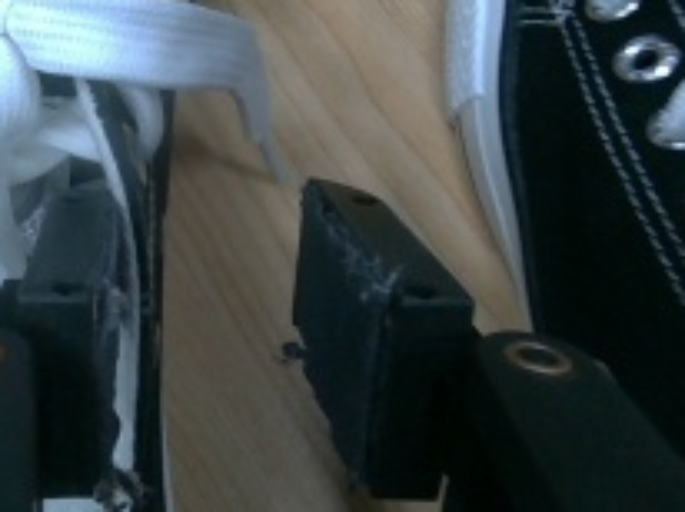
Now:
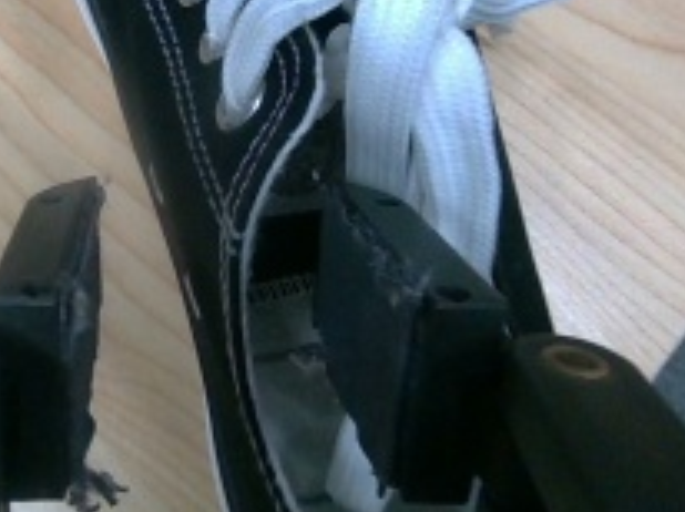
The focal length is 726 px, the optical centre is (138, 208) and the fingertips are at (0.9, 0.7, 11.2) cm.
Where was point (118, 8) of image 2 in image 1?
[571, 182]
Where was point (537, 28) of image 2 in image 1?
out of view
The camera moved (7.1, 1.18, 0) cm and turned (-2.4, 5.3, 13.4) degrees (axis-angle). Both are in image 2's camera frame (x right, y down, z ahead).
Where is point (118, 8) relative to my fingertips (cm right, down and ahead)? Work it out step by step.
Same point in image 1: (571, 182)
Lens distortion: small
Corrected for the turn = (571, 182) rotated by (2.4, -5.3, -13.4) degrees = (467, 66)
Disparity in x = 467 - 118 = 349 px
Pixels from centre = 467 - 138 = 329 px
Depth = (focal length × move right - pixels from centre × move ahead) / disparity = (726 × 7.1 - 329 × 0) / 349 = (5154.6 - 0) / 349 = 5154.6 / 349 = 14.8 cm
Right of the camera = (x - centre x) × depth / focal length = (118 - 138) × 14.8 / 726 = -0.4 cm
Down from the camera = (y - centre y) × depth / focal length = (8 - 208) × 14.8 / 726 = -4.1 cm
Offset = (right, down, depth) - fingertips = (-0.4, -4.1, 14.8) - (0.9, 0.7, 11.2) = (-1.3, -4.8, 3.6) cm
Between the fingers? no
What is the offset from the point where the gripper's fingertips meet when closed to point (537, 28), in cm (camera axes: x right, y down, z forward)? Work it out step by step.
Same point in image 1: out of view, so can't triangulate
Depth ≈ 19.8 cm
Right of the camera = (x - centre x) × depth / focal length = (537 - 138) × 19.8 / 726 = 10.9 cm
Down from the camera = (y - centre y) × depth / focal length = (28 - 208) × 19.8 / 726 = -4.9 cm
Offset = (right, down, depth) - fingertips = (10.9, -4.9, 19.8) - (0.9, 0.7, 11.2) = (10.0, -5.6, 8.6) cm
Between the fingers? no
